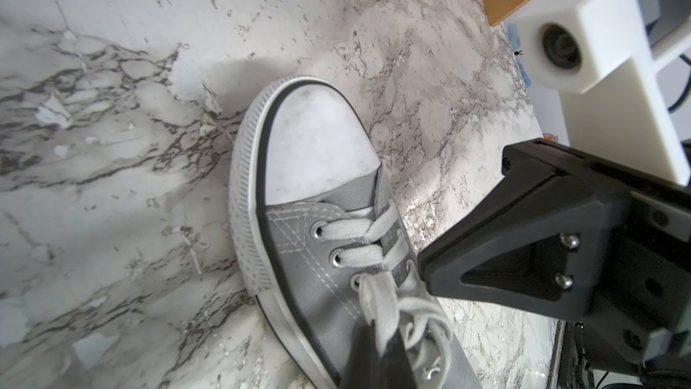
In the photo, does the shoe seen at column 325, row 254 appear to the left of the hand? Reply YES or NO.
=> YES.
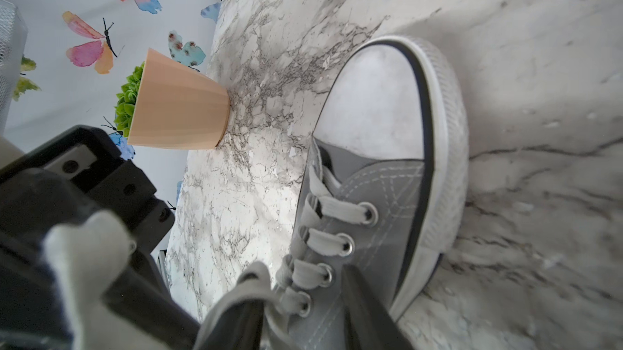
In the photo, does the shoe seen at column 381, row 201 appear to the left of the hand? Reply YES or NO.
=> NO.
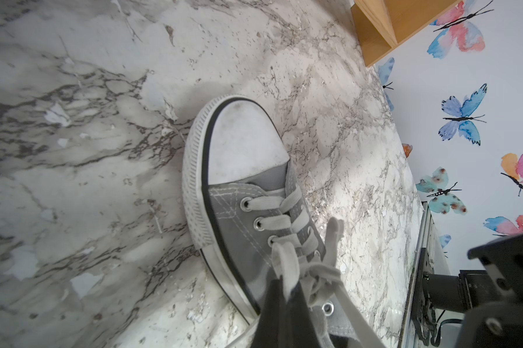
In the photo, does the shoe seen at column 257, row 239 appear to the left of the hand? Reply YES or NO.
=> YES.
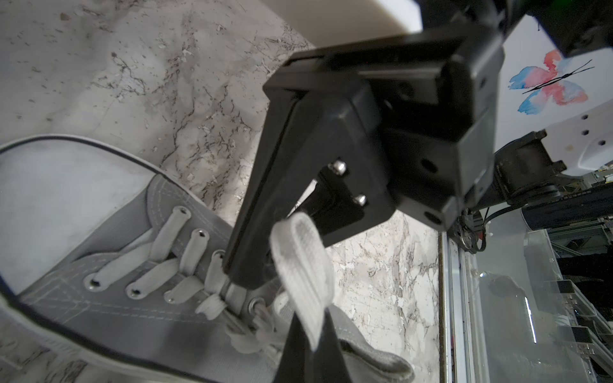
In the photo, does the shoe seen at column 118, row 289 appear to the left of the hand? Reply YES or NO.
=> YES.
